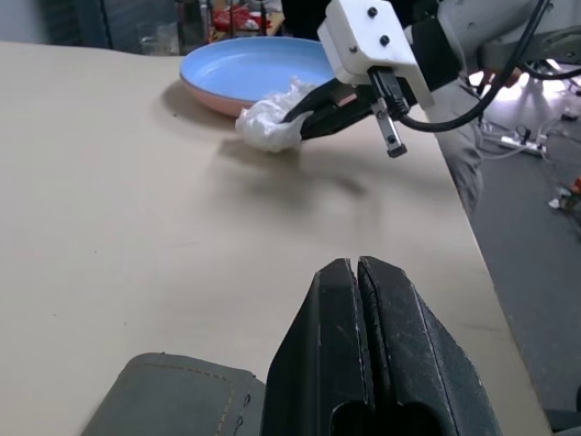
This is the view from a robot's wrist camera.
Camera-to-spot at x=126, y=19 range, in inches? Its depth is about 40.5 inches.
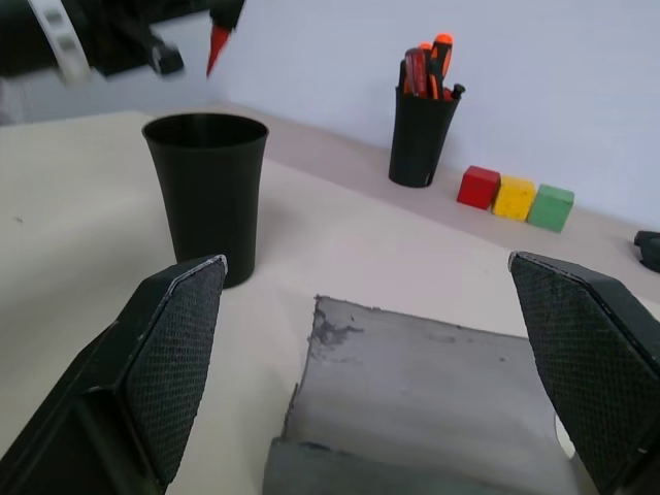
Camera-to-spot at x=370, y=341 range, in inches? Its depth is about 10.9 inches.
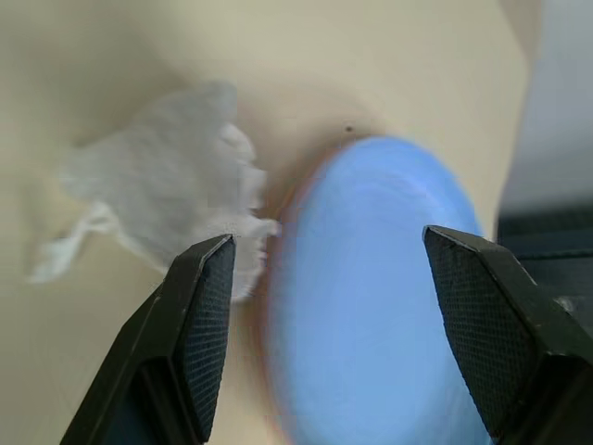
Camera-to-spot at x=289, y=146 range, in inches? Its depth is about 7.9 inches.
